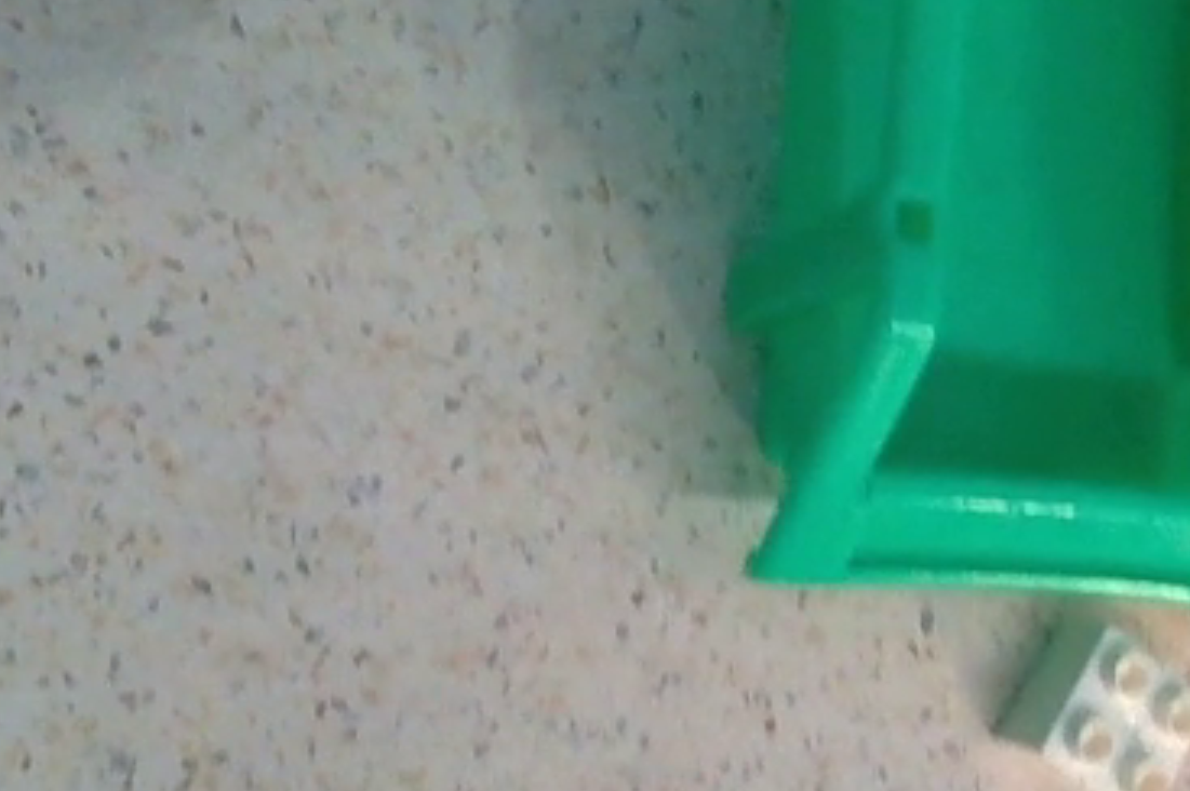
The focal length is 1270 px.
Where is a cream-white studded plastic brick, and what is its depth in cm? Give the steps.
Location: (1100, 705)
Edge pixels: (1039, 668), (1177, 764)
Size in pixels = √((1177 - 1039)² + (764 - 668)²) = 168 px
Physical size ≈ 3.5 cm
Depth = focal length · physical size / size in pixels = 1270 · 3.5 / 168 = 26.5 cm
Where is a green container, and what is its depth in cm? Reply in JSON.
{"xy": [1110, 290], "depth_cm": 29.3}
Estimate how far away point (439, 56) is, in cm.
24.6
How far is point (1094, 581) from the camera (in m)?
0.251
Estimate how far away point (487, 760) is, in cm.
23.8
